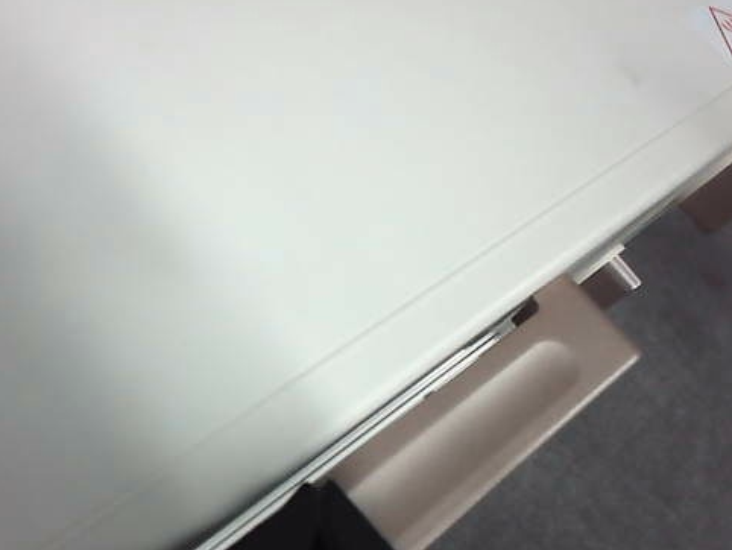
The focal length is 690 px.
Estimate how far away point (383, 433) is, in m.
0.136
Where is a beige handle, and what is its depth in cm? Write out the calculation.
Position in the image: (491, 426)
Edge pixels: (455, 380), (524, 459)
Apparent size = sqrt((524 - 455)**2 + (459 - 380)**2) = 105 px
True size ~ 2.1 cm
Distance = focal length * true size / apparent size = 690 * 2.1 / 105 = 13.8 cm
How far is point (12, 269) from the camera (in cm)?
10.9
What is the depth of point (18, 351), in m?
0.105
